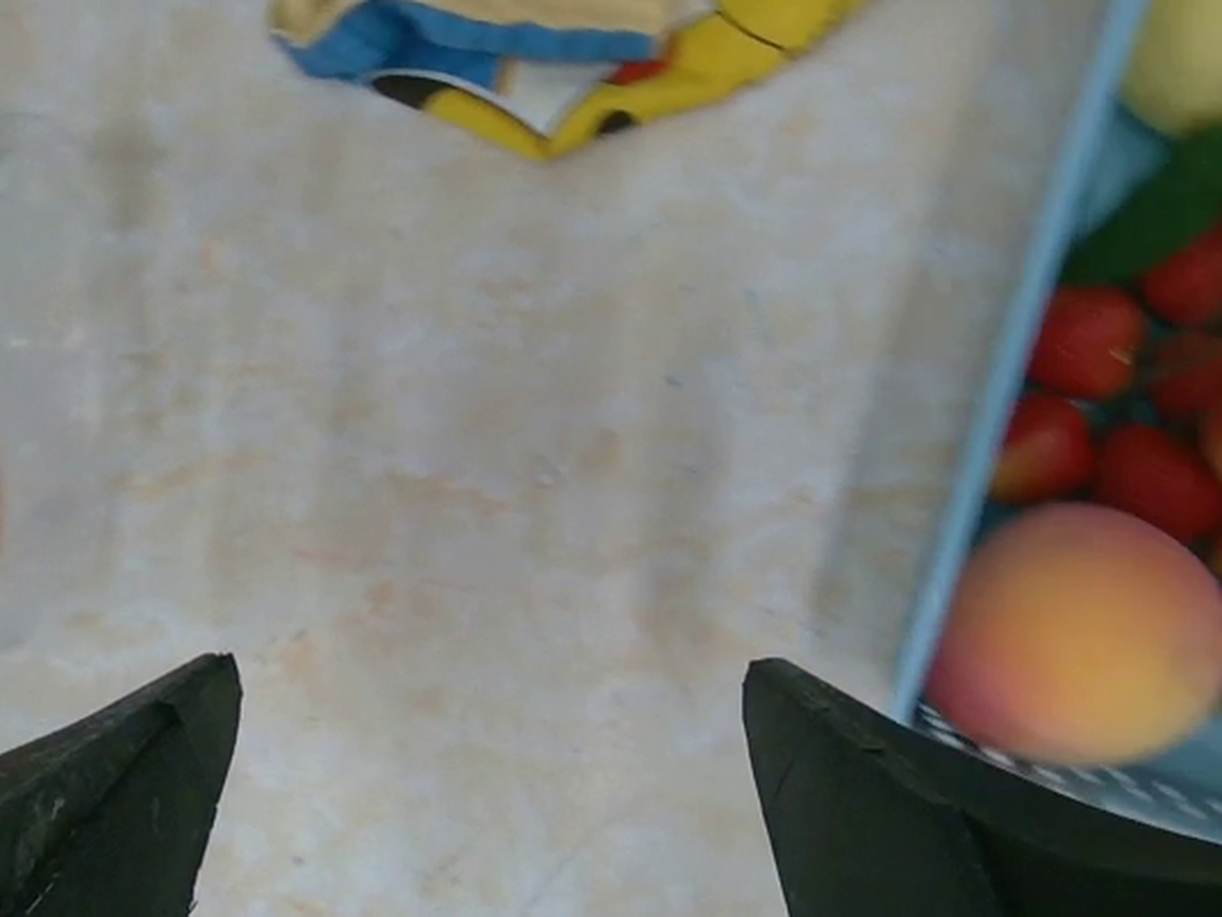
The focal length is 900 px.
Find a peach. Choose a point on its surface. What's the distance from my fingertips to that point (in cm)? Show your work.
Where the fingertips would meet: pixel (491, 665), depth ≈ 14.9 cm
Peach: pixel (1088, 645), depth ≈ 23.6 cm
Ahead = object depth − fingertip depth = 23.6 − 14.9 = 8.7 cm
Right of the fingertips ≈ 15.8 cm
Down from the fingertips ≈ 0.7 cm
Straight-line distance = √(ahead² + right² + down²) = √(8.7² + 15.8² + 0.7²) = 18.1 cm
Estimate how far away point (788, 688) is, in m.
0.127
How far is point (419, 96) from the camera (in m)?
0.355
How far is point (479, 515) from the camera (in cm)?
36.6
